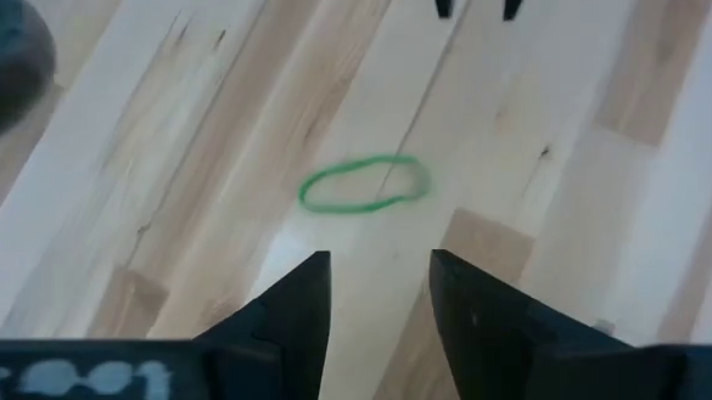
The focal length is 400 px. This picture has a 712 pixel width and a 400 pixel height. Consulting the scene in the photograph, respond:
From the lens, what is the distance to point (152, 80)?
10.03 inches

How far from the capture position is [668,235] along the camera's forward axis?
0.212 meters

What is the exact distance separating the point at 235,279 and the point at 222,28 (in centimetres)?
16.3

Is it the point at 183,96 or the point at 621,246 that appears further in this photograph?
the point at 183,96

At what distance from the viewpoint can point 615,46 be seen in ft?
0.766

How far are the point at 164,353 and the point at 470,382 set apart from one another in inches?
2.68

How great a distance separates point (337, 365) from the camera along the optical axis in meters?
0.214

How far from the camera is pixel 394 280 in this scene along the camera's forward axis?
0.721 ft

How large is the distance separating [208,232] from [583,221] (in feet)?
0.700

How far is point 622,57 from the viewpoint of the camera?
0.232 metres

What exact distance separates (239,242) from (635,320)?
0.219m

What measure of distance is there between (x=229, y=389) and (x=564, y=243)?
0.718ft

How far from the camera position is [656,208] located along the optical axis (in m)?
0.215

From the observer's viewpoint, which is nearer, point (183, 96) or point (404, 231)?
point (404, 231)

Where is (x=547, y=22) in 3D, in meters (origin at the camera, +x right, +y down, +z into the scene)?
(0.116, -0.108, 0.240)

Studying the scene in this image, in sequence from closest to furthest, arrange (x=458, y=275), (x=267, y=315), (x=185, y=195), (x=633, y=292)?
(x=267, y=315) < (x=458, y=275) < (x=633, y=292) < (x=185, y=195)

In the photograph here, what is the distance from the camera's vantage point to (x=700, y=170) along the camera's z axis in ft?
0.712

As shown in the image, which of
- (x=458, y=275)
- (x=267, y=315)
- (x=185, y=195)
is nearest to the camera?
(x=267, y=315)

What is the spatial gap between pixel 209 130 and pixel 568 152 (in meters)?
0.214

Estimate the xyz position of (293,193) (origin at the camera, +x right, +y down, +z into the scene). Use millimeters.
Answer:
(-37, -4, 233)

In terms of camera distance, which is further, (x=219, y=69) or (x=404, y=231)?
(x=219, y=69)

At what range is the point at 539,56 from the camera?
0.775ft

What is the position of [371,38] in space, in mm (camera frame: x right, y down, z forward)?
(10, -102, 247)
